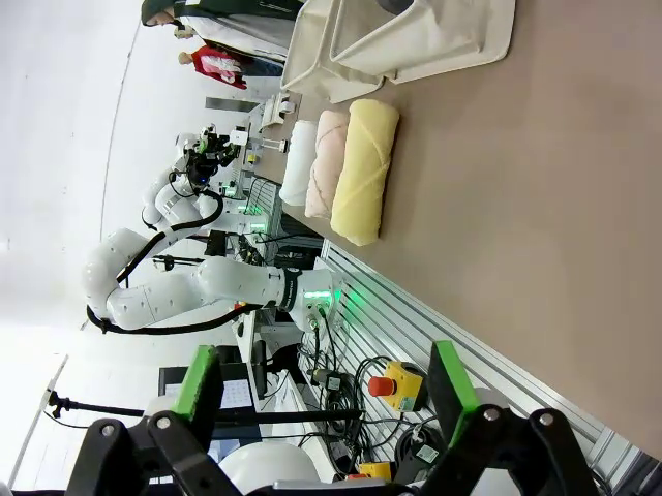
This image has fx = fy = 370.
[request] Assuming the axes x right, y down, z forward, what is the location of the pale yellow roll in mm relative to the camera?
[reply] (64, -209, 539)
[request] With axes x right, y down, z forward, give the vector in mm that goes from the camera to the red button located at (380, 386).
[reply] (88, 241, 648)
